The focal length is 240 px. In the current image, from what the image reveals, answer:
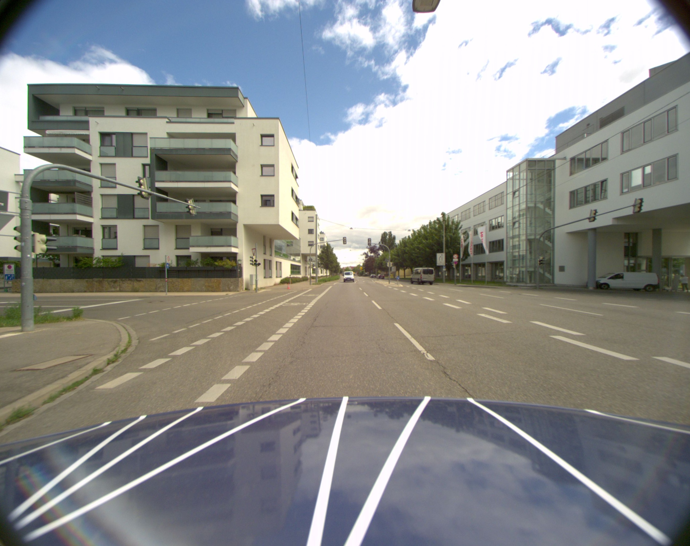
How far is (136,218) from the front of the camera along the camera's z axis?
22677mm

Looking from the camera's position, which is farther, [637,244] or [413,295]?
[637,244]

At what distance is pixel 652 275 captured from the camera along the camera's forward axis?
23.7 m

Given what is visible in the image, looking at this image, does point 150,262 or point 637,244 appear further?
point 637,244

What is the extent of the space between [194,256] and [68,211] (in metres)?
10.7

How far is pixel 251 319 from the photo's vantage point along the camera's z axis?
9082mm

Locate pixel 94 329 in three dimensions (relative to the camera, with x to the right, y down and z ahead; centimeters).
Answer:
(-824, 175, 793)

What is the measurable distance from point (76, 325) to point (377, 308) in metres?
10.9

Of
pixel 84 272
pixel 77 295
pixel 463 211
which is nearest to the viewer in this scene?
pixel 77 295

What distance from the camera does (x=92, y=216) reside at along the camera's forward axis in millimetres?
22329

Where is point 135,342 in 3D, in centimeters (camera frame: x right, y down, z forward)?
(-550, 175, 632)

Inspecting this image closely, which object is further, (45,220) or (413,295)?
(45,220)

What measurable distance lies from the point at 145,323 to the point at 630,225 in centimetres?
4100

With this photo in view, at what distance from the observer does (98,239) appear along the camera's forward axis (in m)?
22.6

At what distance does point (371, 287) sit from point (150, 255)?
20.9 metres

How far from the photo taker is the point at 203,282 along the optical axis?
71.3 ft

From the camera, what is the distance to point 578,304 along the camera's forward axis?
10598mm

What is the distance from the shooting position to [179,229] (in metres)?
22.9

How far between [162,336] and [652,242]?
137 feet

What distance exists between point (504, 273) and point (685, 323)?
34967 mm

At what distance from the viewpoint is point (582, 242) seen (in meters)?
27.3

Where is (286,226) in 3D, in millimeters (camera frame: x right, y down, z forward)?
(-6321, -5177, 25513)

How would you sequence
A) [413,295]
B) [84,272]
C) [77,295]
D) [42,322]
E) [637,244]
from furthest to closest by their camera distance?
1. [637,244]
2. [84,272]
3. [77,295]
4. [413,295]
5. [42,322]
